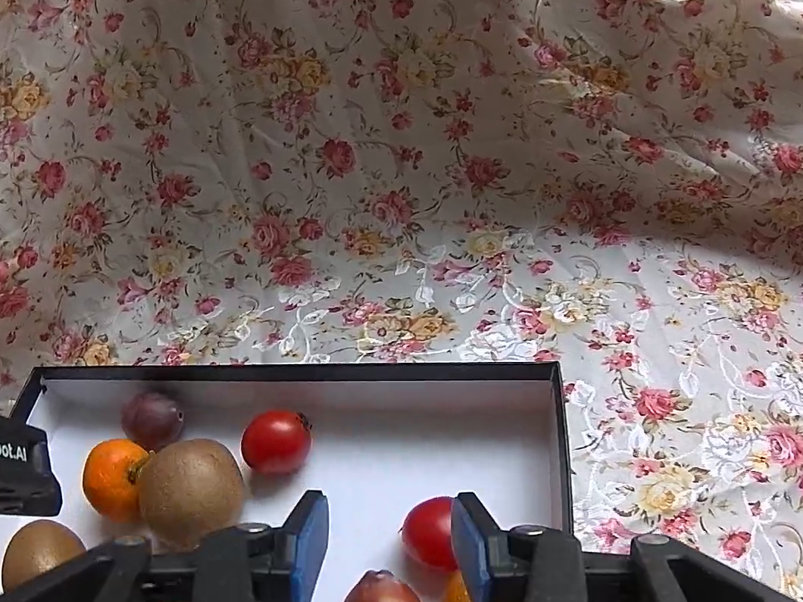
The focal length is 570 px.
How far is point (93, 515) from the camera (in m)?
0.29
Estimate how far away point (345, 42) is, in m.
0.34
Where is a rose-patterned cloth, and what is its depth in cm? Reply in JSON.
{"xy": [172, 116], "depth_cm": 34.7}
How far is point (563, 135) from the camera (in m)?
0.35
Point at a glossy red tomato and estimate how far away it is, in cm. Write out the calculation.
Location: (277, 438)
Edges: (242, 442), (310, 442)
Size in the image = 310 − 242 = 68 px
Physical size ≈ 3.5 cm
Depth = focal length × physical size ÷ size in the image = 570 × 3.5 ÷ 68 = 29.3 cm
